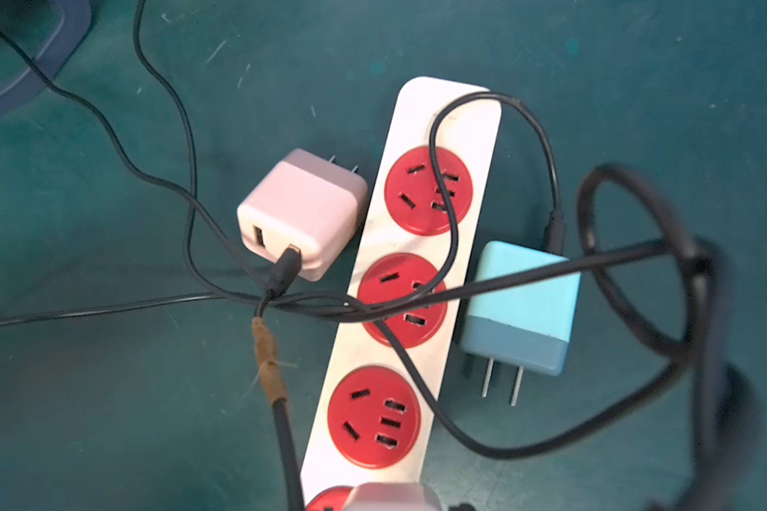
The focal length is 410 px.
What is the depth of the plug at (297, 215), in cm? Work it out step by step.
Real size ≈ 5.2 cm
Endpoints: (272, 262), (328, 160)
Size in pixels = √((328 − 272)² + (262 − 160)²) = 116 px
Distance = focal length × real size / size in pixels = 410 × 5.2 / 116 = 18.4 cm
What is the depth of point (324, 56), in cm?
22.3
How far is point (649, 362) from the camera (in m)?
0.19
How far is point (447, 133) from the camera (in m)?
0.18
